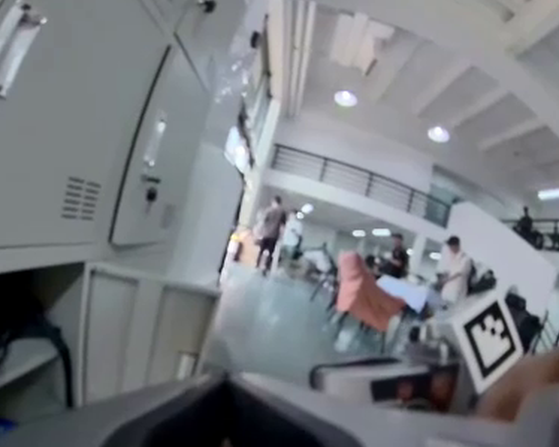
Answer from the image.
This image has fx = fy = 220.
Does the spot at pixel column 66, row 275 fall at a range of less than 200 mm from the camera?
No
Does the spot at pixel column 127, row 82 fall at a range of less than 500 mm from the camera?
Yes
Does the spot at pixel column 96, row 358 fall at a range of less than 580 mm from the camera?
Yes
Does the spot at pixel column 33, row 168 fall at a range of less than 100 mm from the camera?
No
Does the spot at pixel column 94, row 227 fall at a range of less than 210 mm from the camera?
No
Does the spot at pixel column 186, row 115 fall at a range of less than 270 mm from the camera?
No
